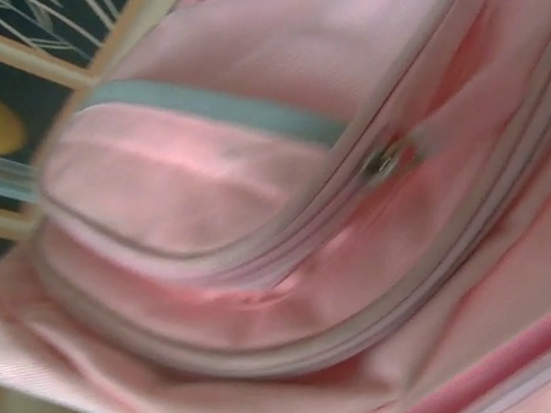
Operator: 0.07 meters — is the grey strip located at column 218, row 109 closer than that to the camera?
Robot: no
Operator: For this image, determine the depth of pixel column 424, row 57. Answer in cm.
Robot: about 15.9 centimeters
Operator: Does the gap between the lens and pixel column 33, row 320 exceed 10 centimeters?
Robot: yes
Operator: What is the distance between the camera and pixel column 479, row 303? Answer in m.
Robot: about 0.152 meters
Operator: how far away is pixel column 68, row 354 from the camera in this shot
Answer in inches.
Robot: about 6.3 inches
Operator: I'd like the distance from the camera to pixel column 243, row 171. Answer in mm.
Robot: about 162 millimeters
